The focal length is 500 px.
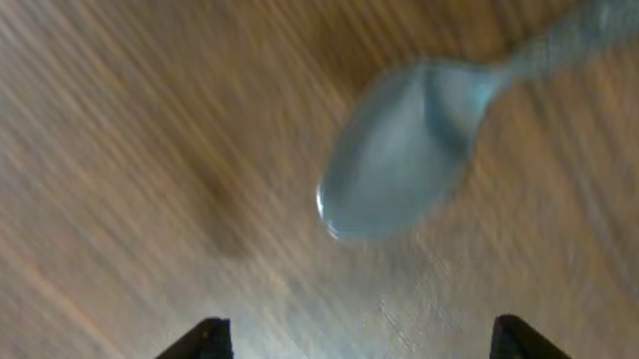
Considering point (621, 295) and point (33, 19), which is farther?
point (621, 295)

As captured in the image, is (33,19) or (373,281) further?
(373,281)

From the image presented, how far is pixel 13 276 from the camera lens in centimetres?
11.0

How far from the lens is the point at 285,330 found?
0.387ft

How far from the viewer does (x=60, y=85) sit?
0.325 feet

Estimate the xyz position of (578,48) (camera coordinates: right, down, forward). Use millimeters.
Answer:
(56, -28, 102)

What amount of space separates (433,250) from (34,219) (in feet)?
0.278

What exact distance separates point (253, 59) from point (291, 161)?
22 millimetres

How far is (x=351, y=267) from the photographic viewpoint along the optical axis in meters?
0.114

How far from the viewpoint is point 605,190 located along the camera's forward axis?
11.3cm

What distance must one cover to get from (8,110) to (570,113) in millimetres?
115

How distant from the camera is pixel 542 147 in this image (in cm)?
10.9

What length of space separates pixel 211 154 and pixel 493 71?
62 mm

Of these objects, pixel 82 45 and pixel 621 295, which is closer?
pixel 82 45

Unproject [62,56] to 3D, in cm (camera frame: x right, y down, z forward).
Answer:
(-4.8, -2.3, 9.8)

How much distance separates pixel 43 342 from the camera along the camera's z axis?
0.115 m

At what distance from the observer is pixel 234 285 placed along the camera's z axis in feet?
0.374

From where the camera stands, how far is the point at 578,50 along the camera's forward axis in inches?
4.03

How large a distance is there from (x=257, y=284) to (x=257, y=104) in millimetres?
40

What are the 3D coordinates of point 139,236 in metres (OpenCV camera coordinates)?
(-0.037, 0.012, 0.109)

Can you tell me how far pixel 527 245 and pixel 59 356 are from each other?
0.109 meters
